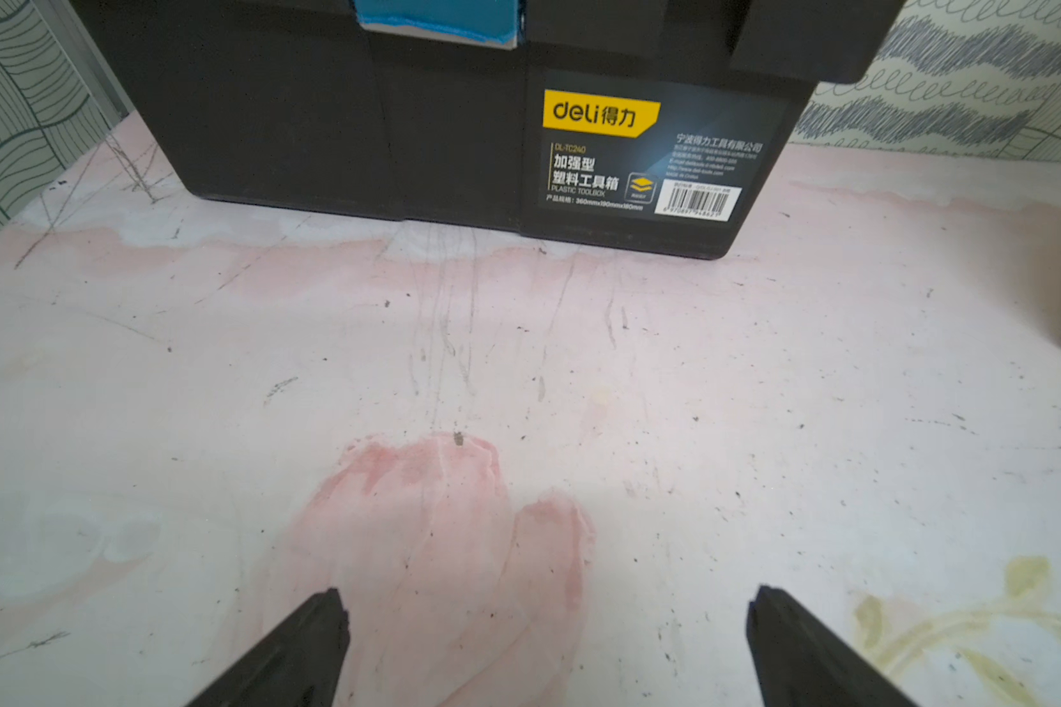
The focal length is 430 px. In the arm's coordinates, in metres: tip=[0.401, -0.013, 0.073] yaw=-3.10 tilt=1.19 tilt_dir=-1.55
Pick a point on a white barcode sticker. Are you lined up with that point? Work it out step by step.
White barcode sticker: at (690, 200)
Spot straight below the gripper: (538, 667)
Offset right in the picture ~ 0.078 m
Offset up in the picture ~ 0.196 m
Picture right, in the arm's axes = (cos(yaw), sin(yaw)) = (cos(-3.10), sin(-3.10)) = (-0.999, -0.042)
Picture up, in the arm's axes = (-sin(yaw), cos(yaw)) = (0.042, -0.999)
Move = offset right * picture right + offset up * picture up = 0.078 * (-0.999, -0.042) + 0.196 * (0.042, -0.999) = (-0.070, -0.199) m
Target = tip + move = (0.401, -0.013) + (-0.070, -0.199) = (0.331, -0.212) m
Length of the move = sqrt((-0.070)**2 + (-0.199)**2) = 0.211 m
Lined up (within 0.02 m)? 0.211 >= 0.02, so no
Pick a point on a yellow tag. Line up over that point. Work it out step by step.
Yellow tag: at (584, 113)
Spot straight below the gripper: (538, 667)
Offset right in the picture ~ 0.016 m
Offset up in the picture ~ 0.197 m
Picture right, in the arm's axes = (cos(yaw), sin(yaw)) = (cos(-3.10), sin(-3.10)) = (-0.999, -0.042)
Picture up, in the arm's axes = (-sin(yaw), cos(yaw)) = (0.042, -0.999)
Move = offset right * picture right + offset up * picture up = 0.016 * (-0.999, -0.042) + 0.197 * (0.042, -0.999) = (-0.008, -0.197) m
Target = tip + move = (0.401, -0.013) + (-0.008, -0.197) = (0.393, -0.210) m
Length of the move = sqrt((-0.008)**2 + (-0.197)**2) = 0.197 m
Lined up before the move (within 0.02 m)? 0.197 >= 0.02, so no
